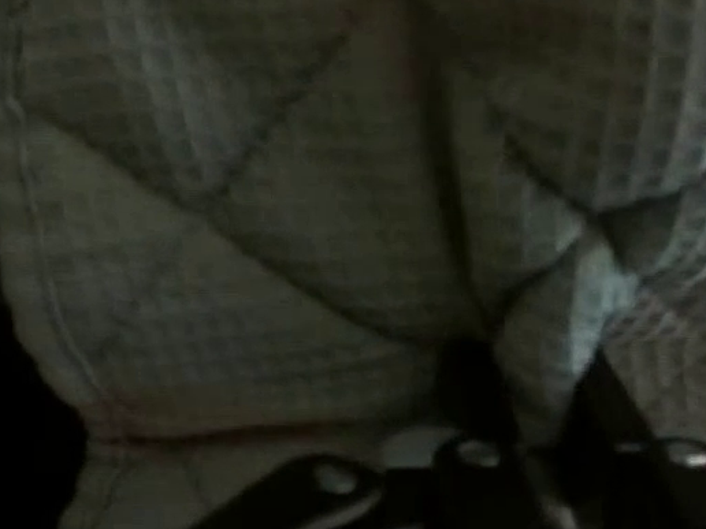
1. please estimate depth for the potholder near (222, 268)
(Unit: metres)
0.156 metres
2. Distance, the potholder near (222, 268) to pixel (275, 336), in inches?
0.5 inches
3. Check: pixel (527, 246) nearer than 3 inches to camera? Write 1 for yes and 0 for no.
0
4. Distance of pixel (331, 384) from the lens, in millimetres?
163 millimetres
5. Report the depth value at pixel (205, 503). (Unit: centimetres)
16.3 centimetres
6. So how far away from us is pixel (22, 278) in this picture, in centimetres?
15.5 centimetres
